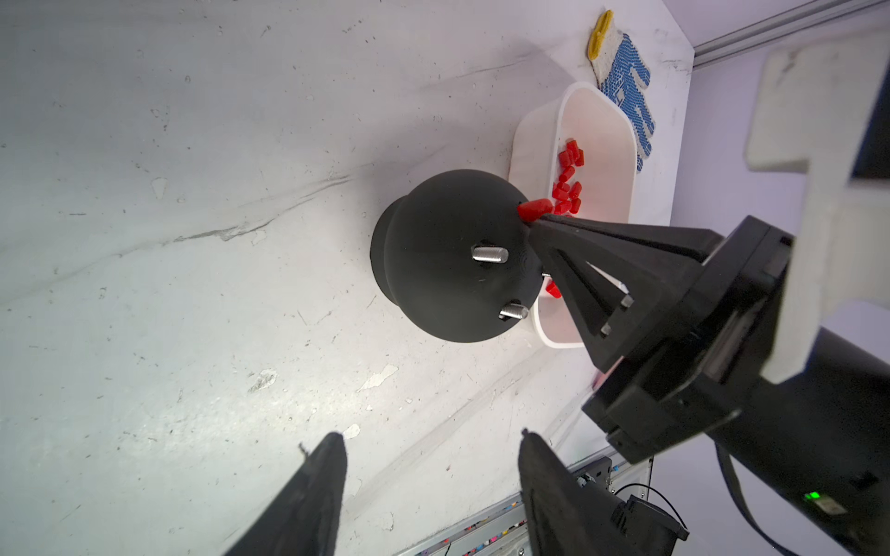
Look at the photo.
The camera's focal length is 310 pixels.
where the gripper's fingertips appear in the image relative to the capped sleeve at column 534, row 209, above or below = below
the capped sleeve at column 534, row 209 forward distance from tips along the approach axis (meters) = 0.119
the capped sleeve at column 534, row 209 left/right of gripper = right
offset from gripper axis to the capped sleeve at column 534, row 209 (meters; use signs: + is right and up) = [0.057, 0.037]
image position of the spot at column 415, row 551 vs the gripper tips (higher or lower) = lower
